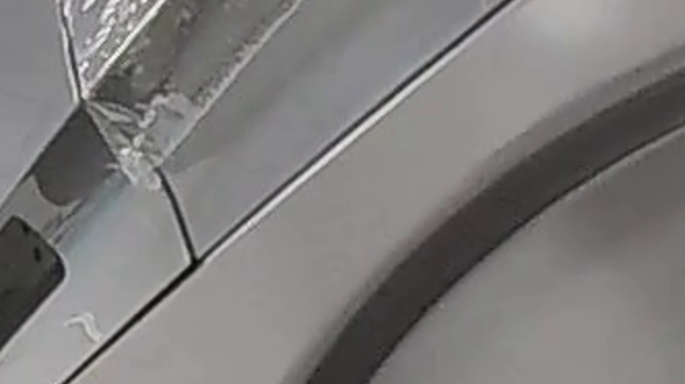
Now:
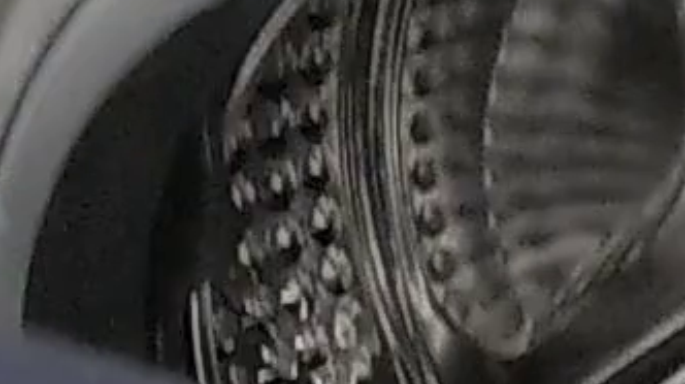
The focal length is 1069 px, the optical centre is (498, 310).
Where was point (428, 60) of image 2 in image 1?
out of view
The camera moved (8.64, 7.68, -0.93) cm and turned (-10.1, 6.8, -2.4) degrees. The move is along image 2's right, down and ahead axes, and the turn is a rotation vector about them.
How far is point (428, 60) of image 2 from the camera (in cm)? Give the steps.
In image 1: out of view, so can't triangulate
Estimated depth ≈ 52.0 cm
